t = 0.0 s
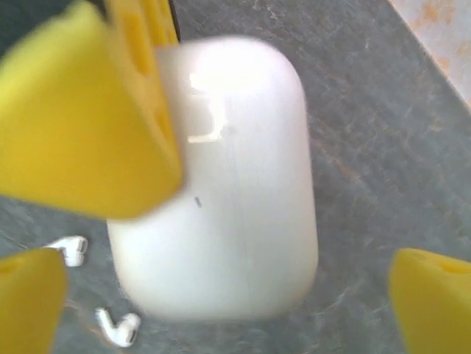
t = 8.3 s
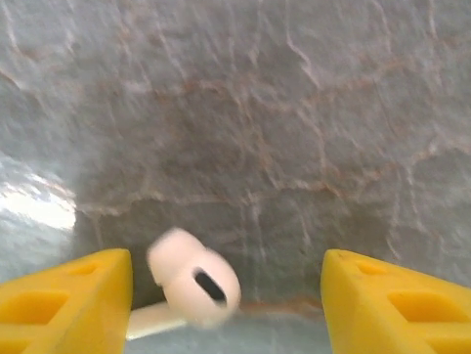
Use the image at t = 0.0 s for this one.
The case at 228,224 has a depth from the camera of 7.2 centimetres.
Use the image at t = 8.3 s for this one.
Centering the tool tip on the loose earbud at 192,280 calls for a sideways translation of 0.8 centimetres left.
